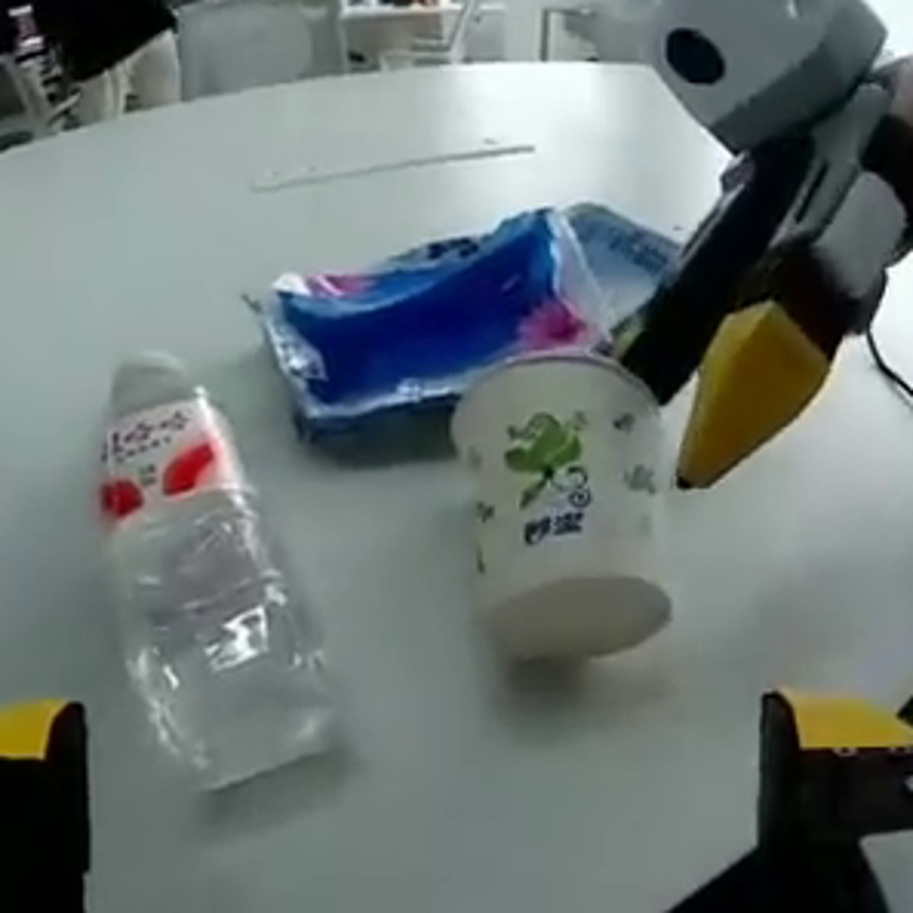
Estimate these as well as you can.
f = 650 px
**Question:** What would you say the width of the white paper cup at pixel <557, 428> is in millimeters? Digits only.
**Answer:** 56

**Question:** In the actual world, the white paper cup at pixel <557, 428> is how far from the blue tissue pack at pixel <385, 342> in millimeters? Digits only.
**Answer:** 111

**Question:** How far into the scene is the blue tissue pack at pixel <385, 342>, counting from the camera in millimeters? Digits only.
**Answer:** 277

